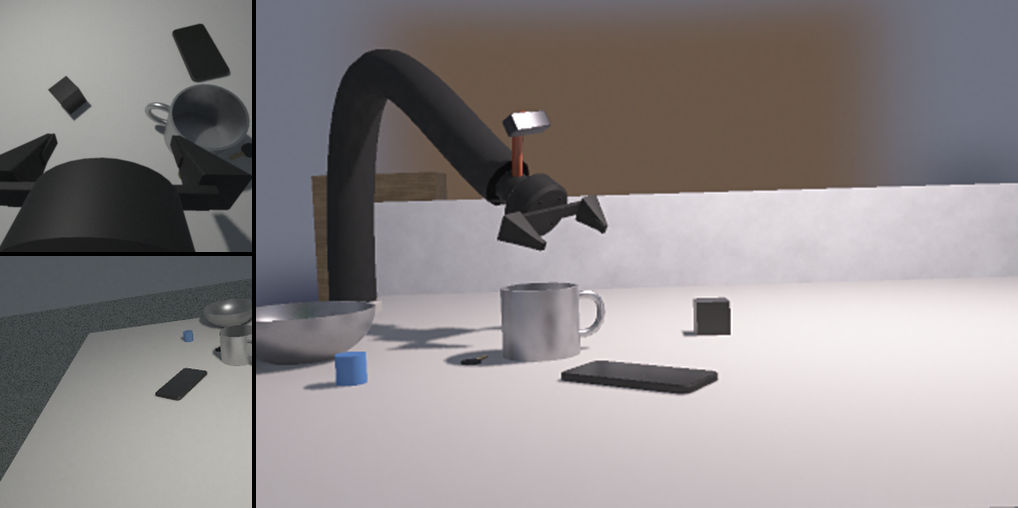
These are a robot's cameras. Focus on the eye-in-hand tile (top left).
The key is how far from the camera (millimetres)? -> 241 mm
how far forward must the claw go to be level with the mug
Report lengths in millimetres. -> 120 mm
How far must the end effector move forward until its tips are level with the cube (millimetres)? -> 149 mm
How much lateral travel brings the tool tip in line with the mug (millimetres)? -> right 145 mm
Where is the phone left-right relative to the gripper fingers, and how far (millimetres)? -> right 160 mm
